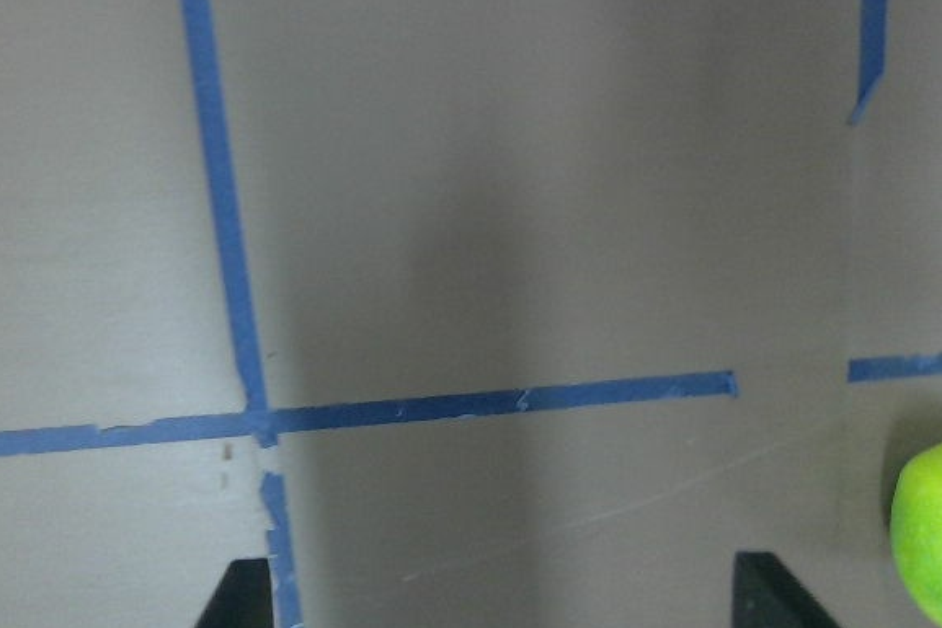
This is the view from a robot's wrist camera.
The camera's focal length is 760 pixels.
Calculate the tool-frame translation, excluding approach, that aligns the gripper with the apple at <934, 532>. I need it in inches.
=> It's 6.9in to the right and 1.8in down in the gripper's frame.
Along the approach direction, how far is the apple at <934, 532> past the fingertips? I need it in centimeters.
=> 12.2cm along the approach axis.
